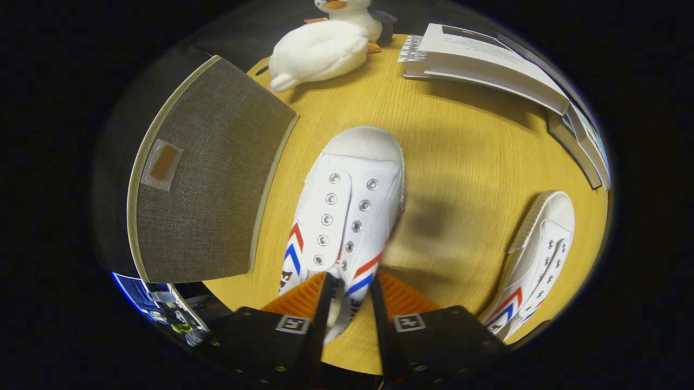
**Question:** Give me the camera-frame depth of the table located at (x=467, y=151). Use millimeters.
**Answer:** Close to 154 mm.

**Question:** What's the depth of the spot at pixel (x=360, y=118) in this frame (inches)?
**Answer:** Maybe 7.8 in.

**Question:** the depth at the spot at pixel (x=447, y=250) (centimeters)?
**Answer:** It's roughly 14.7 cm from the lens.

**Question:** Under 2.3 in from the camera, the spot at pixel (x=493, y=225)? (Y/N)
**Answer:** N

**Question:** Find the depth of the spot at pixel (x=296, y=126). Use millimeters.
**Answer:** Its depth is about 225 mm.

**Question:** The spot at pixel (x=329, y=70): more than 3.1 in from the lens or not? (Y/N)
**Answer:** Y

